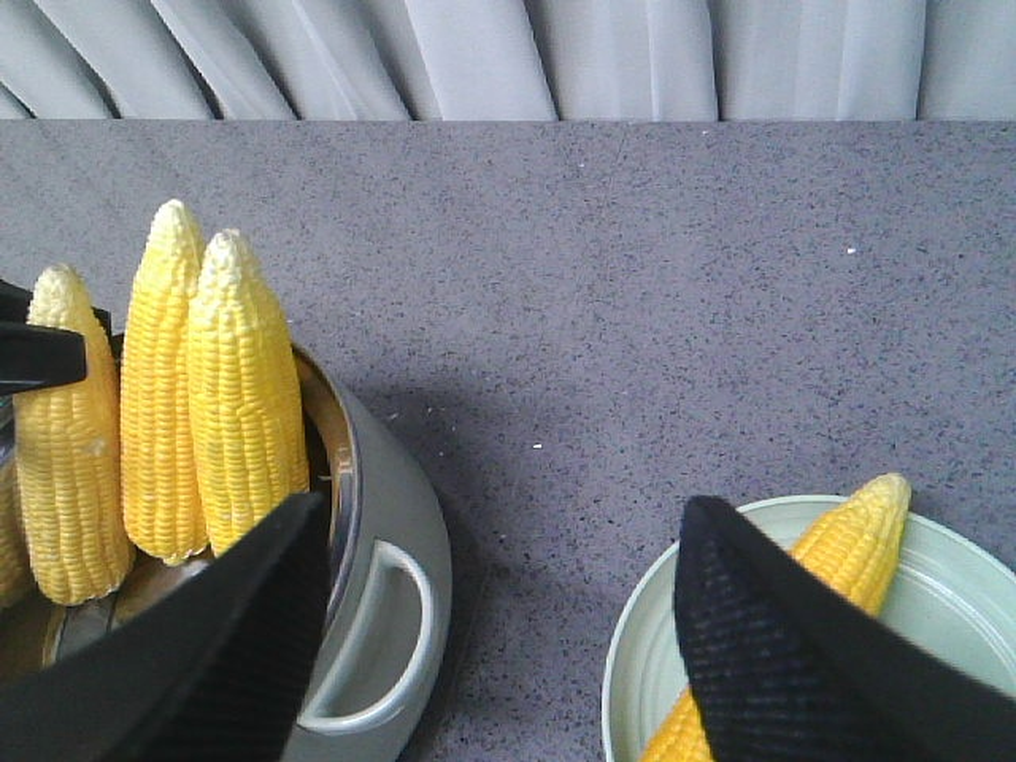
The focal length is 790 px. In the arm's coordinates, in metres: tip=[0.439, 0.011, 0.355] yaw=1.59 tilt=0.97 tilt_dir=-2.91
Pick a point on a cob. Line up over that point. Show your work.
Cob: pixel (65, 424)
Spot straight below the gripper: (672, 751)
Offset right in the image ≈ -0.252 m
Offset up in the image ≈ 0.131 m
Image right, in the arm's axes = (cos(yaw), sin(yaw)) = (cos(1.59), sin(1.59)) = (-0.019, 1.000)
Image up, in the arm's axes = (-sin(yaw), cos(yaw)) = (-1.000, -0.019)
Move = offset right × image right + offset up × image up = -0.252 × (-0.019, 1.000) + 0.131 × (-1.000, -0.019) = (-0.126, -0.254) m
Target = tip + move = (0.439, 0.011) + (-0.126, -0.254) = (0.313, -0.243) m
Distance to move = √((-0.126)² + (-0.254)²) = 0.284 m
Lined up before moving (within 0.02 m)? 0.284 ≥ 0.02, so no
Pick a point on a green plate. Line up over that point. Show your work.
Green plate: pixel (950, 602)
Spot straight below the gripper: (672, 751)
Offset right in the image ≈ 0.124 m
Offset up in the image ≈ 0.059 m
Image right, in the arm's axes = (cos(yaw), sin(yaw)) = (cos(1.59), sin(1.59)) = (-0.019, 1.000)
Image up, in the arm's axes = (-sin(yaw), cos(yaw)) = (-1.000, -0.019)
Move = offset right × image right + offset up × image up = 0.124 × (-0.019, 1.000) + 0.059 × (-1.000, -0.019) = (-0.061, 0.123) m
Target = tip + move = (0.439, 0.011) + (-0.061, 0.123) = (0.378, 0.134) m
Distance to move = √((-0.061)² + 0.123²) = 0.137 m
Lined up before moving (within 0.02 m)? 0.137 ≥ 0.02, so no
